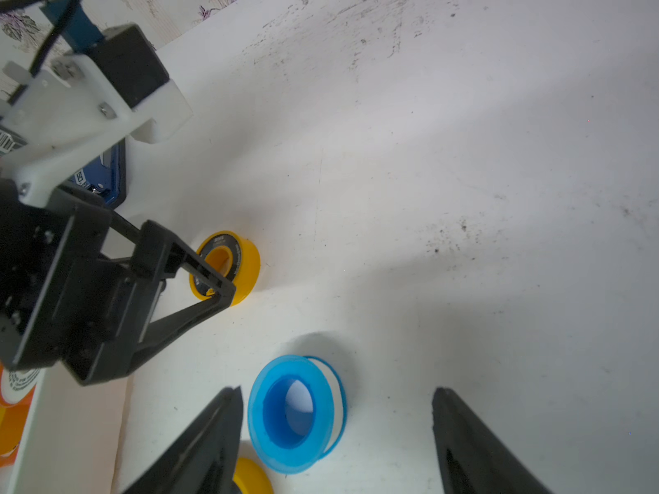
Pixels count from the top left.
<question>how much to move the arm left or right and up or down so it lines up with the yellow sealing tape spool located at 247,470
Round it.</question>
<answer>Along its own axes, the gripper should go toward the yellow sealing tape spool located at 247,470 by 5cm to the left and 10cm down.</answer>
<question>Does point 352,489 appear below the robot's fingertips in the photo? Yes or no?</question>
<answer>Yes.</answer>
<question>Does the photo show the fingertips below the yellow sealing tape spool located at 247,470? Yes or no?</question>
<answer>No.</answer>
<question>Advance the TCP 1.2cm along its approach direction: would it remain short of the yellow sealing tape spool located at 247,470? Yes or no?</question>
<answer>yes</answer>
